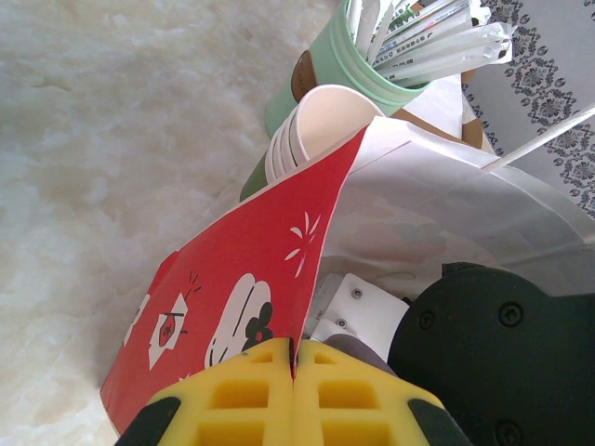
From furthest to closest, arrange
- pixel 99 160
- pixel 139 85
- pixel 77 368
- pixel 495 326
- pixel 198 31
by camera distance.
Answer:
1. pixel 198 31
2. pixel 139 85
3. pixel 99 160
4. pixel 77 368
5. pixel 495 326

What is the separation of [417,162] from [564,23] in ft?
2.06

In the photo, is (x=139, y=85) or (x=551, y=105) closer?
(x=139, y=85)

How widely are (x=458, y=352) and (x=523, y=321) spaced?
0.066ft

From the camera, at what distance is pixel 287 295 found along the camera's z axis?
104mm

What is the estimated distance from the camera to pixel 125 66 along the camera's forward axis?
1.178 feet

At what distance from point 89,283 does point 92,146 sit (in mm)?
123

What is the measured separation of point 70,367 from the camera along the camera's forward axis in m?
0.27

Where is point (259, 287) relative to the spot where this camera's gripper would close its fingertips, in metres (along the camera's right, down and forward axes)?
(-0.011, -0.014, 0.024)

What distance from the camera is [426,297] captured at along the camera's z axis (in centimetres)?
12.0

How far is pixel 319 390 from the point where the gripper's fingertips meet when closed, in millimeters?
25

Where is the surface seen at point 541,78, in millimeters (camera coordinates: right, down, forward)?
(417, -246, 602)

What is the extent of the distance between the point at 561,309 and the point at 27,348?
0.32 m

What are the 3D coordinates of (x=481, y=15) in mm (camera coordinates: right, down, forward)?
(161, -179, 307)

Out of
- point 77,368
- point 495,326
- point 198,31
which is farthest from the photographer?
point 198,31

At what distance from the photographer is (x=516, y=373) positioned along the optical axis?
0.288 feet

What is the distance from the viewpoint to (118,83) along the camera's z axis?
1.152 feet

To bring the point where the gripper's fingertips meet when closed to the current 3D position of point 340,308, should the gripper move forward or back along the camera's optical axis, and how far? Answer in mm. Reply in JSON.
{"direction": "forward", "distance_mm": 98}

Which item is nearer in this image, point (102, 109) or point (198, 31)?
point (102, 109)

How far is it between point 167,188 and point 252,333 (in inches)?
10.44

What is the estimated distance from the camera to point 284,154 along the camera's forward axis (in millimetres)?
253

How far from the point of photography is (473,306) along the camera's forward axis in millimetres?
104

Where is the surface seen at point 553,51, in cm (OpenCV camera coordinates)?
(41.9, -27.9, 57.8)

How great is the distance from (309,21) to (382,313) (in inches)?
17.60

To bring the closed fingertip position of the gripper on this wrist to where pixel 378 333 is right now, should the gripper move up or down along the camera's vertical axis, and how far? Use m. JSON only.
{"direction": "down", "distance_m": 0.021}

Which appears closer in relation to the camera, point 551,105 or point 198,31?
point 198,31

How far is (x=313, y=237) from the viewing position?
4.02 inches
